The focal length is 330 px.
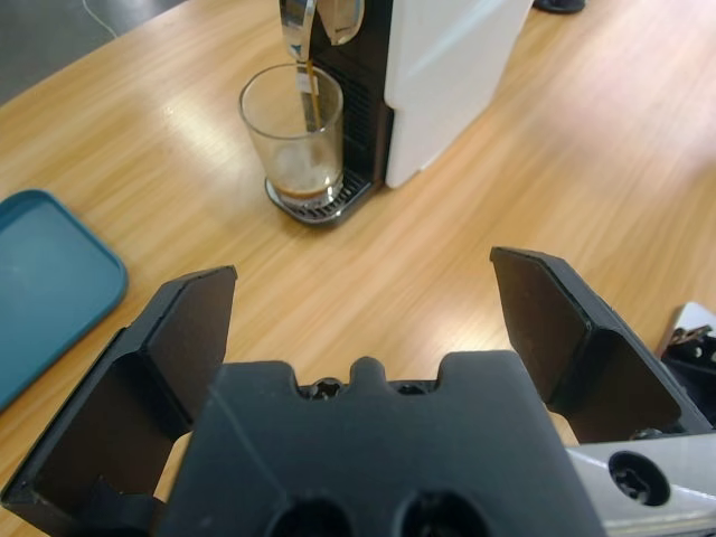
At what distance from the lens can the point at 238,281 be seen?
0.29 m

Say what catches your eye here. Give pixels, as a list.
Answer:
- glass [297,134]

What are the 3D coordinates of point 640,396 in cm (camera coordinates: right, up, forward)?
(5.7, -2.2, 6.7)

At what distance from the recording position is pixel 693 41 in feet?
1.48

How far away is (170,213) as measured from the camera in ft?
1.02

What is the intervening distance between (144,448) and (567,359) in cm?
10.4

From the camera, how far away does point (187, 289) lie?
9.2 centimetres

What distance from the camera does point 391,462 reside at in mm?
45

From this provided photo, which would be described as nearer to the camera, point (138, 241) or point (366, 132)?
point (366, 132)

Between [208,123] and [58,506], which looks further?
[208,123]

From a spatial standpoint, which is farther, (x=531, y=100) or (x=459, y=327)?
(x=531, y=100)

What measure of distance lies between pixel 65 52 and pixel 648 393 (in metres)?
2.30

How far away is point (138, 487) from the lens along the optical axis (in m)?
0.07

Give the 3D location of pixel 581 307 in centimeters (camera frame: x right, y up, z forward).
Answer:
(5.2, -0.4, 7.9)

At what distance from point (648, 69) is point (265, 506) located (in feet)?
2.03

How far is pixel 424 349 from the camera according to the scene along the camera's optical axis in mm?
273

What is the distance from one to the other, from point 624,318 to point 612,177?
0.16 meters

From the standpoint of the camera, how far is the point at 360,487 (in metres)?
0.04
